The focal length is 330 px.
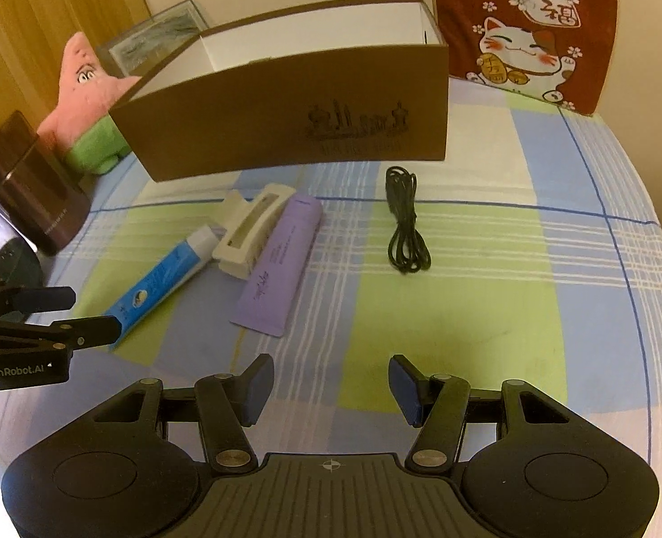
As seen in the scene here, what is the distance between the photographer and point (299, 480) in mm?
50

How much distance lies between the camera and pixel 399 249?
239 millimetres

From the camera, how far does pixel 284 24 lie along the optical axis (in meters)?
0.386

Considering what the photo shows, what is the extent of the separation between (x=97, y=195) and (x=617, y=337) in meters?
0.611

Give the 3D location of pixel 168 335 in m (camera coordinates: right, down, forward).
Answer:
(-0.129, 0.052, 0.240)

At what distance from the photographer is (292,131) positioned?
0.288m

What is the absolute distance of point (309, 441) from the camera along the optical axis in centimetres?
18.0

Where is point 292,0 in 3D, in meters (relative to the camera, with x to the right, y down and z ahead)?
(-0.072, -0.515, 0.484)

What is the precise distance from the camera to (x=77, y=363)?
0.786ft

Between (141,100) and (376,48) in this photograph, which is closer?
(376,48)

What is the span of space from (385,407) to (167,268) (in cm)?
19.8

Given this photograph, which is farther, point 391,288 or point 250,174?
point 250,174

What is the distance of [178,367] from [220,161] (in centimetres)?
21.6

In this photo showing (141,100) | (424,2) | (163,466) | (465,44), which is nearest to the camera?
(163,466)

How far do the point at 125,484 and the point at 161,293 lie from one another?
23.1cm

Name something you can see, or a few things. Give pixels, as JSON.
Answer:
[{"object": "coiled black cable", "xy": [403, 223]}]

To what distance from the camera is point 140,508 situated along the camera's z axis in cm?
3.7

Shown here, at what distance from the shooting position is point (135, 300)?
0.247m
